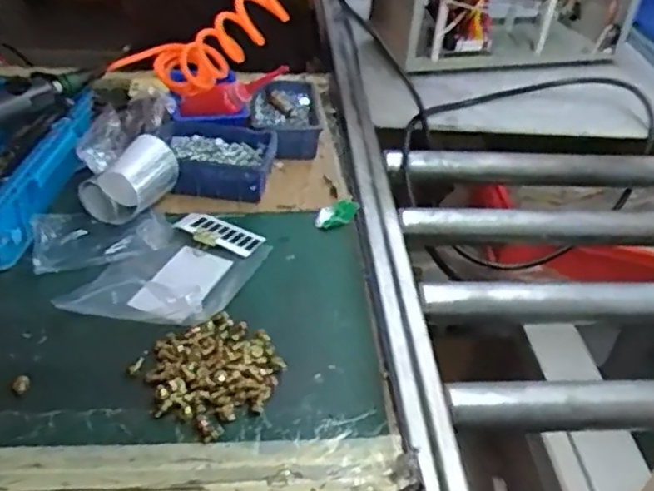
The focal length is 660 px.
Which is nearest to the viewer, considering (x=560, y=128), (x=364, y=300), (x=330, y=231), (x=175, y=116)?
(x=364, y=300)

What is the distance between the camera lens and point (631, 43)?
4.200 ft

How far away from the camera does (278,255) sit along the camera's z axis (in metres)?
0.744

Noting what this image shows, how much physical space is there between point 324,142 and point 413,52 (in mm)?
413

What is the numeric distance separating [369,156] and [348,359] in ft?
1.423

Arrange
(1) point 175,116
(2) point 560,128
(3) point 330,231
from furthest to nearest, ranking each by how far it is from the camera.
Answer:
(2) point 560,128 > (1) point 175,116 > (3) point 330,231

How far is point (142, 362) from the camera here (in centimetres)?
59.8

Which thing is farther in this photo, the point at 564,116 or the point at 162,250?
the point at 564,116

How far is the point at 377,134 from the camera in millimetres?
1038

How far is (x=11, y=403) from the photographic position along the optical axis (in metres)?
0.571

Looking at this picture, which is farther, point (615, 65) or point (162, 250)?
point (615, 65)

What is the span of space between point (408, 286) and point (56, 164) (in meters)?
0.427

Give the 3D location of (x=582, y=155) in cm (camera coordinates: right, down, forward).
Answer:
(40.8, -14.4, 106.3)

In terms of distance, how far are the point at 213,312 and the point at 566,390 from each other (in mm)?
353

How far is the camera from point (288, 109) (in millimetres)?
938

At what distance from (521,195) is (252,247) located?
0.599m

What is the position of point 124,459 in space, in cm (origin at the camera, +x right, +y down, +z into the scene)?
(-16.1, 17.0, 52.9)

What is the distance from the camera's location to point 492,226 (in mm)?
877

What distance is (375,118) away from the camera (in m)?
1.060

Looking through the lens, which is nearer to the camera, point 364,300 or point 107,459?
point 107,459

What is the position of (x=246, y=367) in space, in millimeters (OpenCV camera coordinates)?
(-72, 109, 595)

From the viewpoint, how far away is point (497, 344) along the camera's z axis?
1264 millimetres

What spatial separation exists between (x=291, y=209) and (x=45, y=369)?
340 millimetres
